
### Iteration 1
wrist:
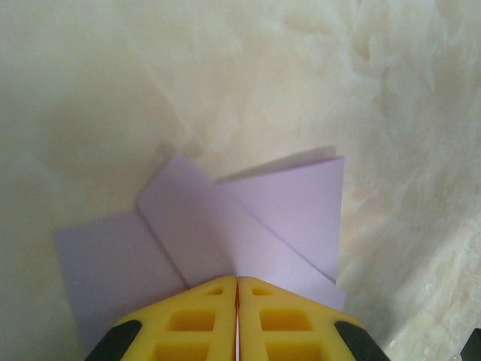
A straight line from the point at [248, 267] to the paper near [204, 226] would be one inch long.
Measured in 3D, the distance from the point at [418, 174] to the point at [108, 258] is seven inches.
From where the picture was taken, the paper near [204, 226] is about three inches away.
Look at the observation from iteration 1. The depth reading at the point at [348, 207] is five inches.
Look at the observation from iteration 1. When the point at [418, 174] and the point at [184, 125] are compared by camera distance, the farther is the point at [418, 174].

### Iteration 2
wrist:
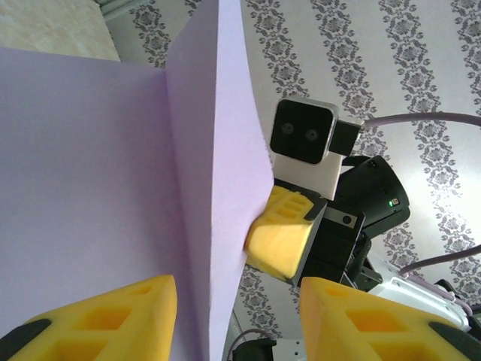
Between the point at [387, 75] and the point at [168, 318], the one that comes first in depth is the point at [168, 318].

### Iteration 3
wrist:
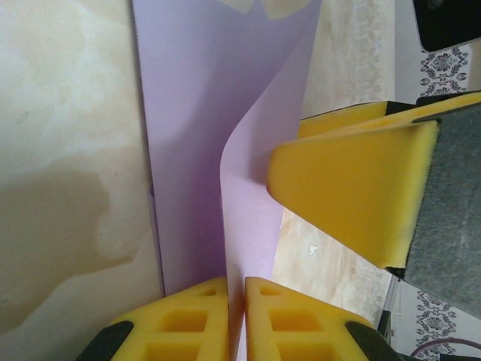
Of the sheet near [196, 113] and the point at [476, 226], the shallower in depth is the point at [476, 226].
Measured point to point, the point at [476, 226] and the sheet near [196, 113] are three inches apart.
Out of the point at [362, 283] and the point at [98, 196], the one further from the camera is the point at [362, 283].
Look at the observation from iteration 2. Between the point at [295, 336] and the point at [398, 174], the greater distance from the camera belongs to the point at [295, 336].
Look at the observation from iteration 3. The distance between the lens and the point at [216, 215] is four inches.
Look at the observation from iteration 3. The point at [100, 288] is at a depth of three inches.
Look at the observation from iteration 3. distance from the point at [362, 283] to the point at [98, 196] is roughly thirteen inches
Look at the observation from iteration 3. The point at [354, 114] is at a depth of five inches.
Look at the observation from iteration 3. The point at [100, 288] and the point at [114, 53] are two inches apart.
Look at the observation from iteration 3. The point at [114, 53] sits three inches from the camera.
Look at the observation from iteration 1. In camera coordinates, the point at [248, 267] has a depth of four inches.
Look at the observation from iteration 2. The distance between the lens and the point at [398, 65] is twenty-six inches.
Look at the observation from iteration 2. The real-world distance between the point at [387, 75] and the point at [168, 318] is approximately twenty-nine inches.
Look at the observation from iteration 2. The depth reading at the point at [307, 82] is twenty-seven inches.
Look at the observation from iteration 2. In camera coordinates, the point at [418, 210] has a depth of twenty-eight inches.
